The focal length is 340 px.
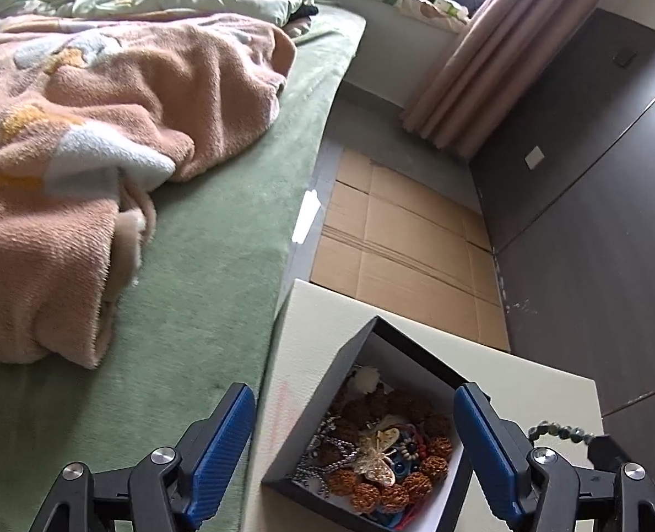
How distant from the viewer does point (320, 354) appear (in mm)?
241

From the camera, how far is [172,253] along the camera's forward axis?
0.794 feet

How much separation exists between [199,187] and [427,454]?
0.286 meters

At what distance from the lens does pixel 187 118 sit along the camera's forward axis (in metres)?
0.281

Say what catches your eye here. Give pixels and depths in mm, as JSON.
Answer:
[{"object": "pale butterfly ornament", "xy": [376, 456], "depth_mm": 186}, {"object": "bed", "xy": [217, 267], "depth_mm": 253}, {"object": "black box", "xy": [407, 358], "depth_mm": 214}]

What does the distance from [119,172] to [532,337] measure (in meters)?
1.070

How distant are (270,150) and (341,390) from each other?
273 mm

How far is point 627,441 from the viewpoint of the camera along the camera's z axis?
0.448 m

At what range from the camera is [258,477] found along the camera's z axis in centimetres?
17.3

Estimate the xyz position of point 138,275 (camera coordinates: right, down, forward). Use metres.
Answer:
(-0.138, 0.004, 0.221)

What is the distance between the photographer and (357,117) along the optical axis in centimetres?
147.5

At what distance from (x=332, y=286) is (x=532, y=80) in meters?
1.316

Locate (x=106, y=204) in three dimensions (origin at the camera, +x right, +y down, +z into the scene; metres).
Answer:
(-0.135, -0.040, 0.173)

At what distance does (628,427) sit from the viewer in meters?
0.465

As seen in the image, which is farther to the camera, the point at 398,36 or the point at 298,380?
the point at 398,36

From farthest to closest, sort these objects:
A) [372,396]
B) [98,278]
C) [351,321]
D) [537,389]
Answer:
[537,389] → [351,321] → [372,396] → [98,278]

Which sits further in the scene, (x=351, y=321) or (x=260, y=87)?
(x=260, y=87)

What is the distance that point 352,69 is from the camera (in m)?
1.425
